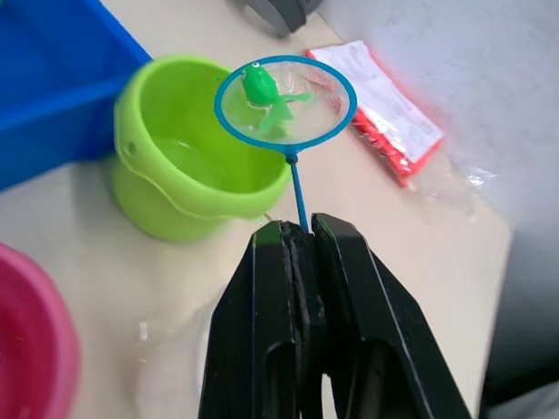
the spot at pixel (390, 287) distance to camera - 2.6 in
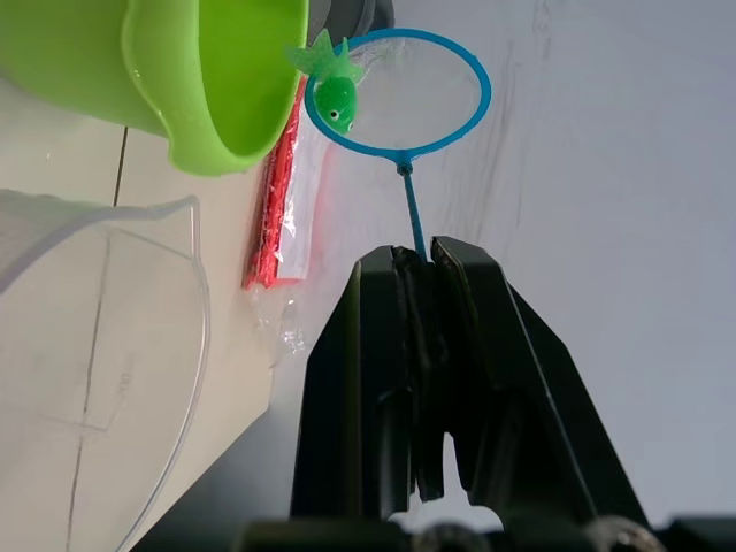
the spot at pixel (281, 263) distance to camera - 21.1 in
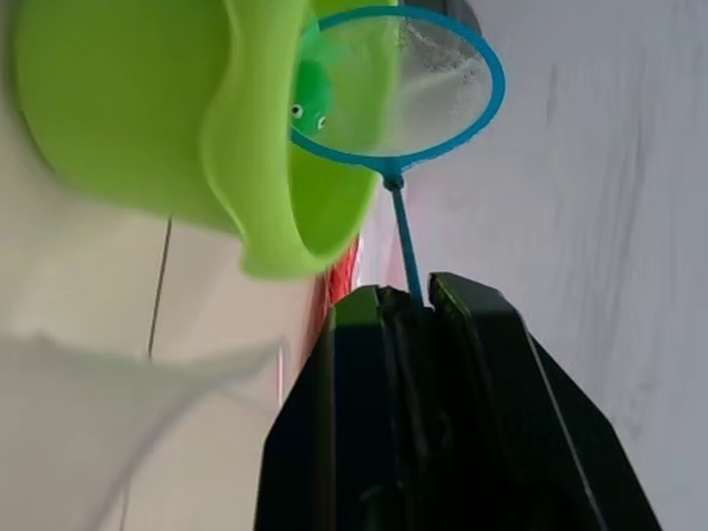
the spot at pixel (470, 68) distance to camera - 7.2 in
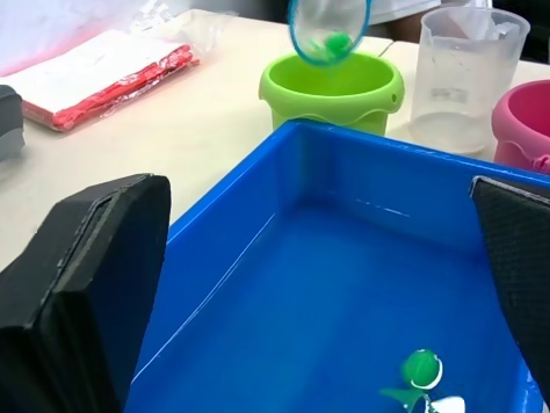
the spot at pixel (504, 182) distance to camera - 3.4 in
